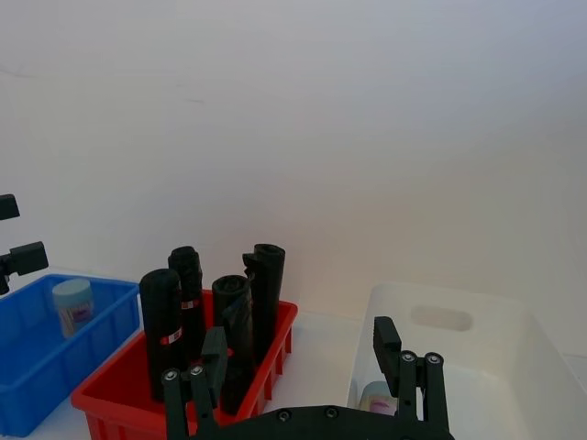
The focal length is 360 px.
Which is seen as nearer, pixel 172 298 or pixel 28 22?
pixel 172 298

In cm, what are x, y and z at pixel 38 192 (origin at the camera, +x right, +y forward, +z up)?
(-51.7, 72.8, 5.8)

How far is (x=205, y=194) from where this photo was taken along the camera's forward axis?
0.624 meters

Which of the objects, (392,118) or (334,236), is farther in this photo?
(334,236)

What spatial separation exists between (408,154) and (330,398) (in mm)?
339

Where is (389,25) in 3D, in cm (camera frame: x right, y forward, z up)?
(12.4, 45.9, 25.1)

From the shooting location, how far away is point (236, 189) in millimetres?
603

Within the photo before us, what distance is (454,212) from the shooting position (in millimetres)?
507

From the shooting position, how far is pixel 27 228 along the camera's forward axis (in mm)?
774

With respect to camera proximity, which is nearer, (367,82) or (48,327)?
(367,82)

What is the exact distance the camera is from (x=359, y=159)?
0.525 meters

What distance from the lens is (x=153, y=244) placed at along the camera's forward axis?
69.4 centimetres

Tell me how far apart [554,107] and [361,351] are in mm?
371

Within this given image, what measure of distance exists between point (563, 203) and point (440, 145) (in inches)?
6.75

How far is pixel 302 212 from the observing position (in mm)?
579

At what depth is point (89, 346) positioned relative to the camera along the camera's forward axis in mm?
470

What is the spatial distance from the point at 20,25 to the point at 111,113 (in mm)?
213

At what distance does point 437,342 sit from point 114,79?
2.127 feet

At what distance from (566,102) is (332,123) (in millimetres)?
285

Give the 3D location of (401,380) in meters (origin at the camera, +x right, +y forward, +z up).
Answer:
(0.040, 0.130, -0.058)

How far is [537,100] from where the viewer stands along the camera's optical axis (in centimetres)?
43.5

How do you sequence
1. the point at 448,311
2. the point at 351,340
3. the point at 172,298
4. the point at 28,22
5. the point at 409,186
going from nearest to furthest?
the point at 172,298
the point at 448,311
the point at 409,186
the point at 351,340
the point at 28,22

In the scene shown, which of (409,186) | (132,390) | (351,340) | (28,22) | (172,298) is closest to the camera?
(172,298)
